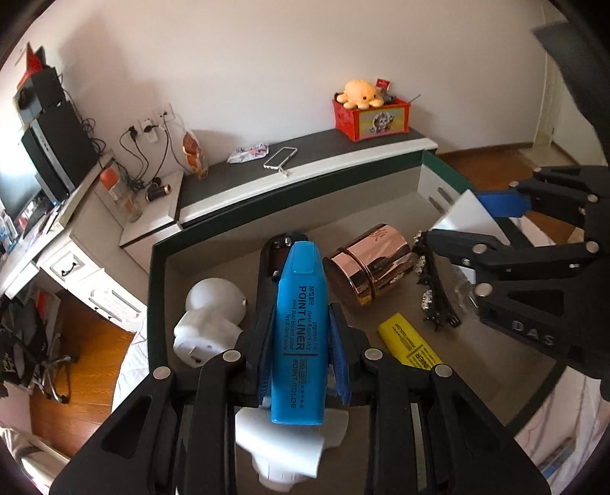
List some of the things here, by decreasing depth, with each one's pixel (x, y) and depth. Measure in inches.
1. red box: [357, 124], 35.0 in
2. orange octopus plush: [360, 93], 31.5 in
3. black hair clip: [437, 307], 5.7 in
4. white plastic device: [215, 308], 5.6 in
5. rose gold metallic cylinder: [359, 272], 5.6 in
6. yellow highlighter: [401, 339], 5.4 in

